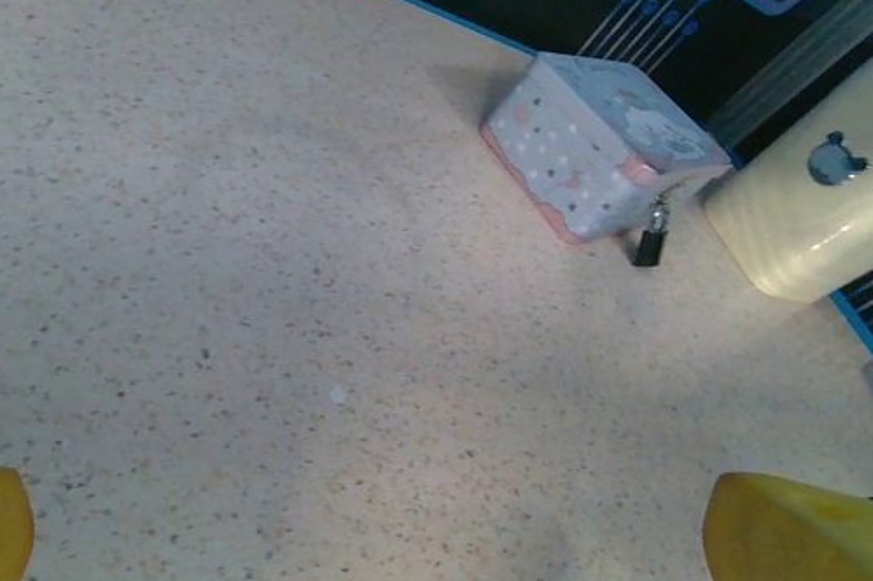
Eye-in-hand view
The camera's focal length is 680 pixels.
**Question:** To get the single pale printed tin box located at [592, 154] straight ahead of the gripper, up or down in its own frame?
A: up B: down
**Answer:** B

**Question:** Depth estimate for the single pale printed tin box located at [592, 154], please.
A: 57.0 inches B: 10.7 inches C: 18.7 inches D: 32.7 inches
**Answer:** C

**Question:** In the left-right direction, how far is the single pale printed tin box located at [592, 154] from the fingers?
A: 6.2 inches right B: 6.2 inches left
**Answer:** A

